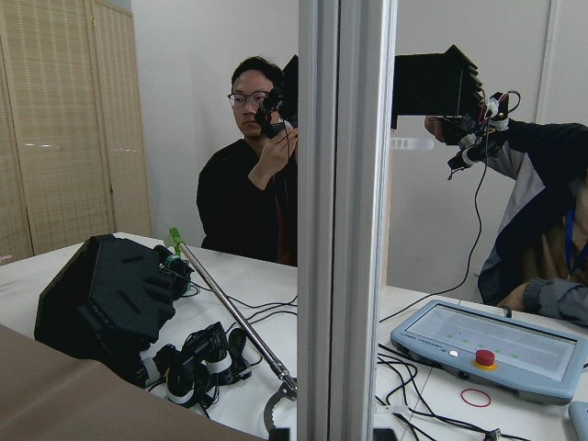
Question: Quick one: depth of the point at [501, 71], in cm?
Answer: 190

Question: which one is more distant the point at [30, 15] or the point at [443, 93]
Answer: point at [30, 15]

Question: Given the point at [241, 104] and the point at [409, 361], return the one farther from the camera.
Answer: point at [241, 104]

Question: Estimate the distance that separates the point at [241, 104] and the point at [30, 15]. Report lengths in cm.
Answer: 113

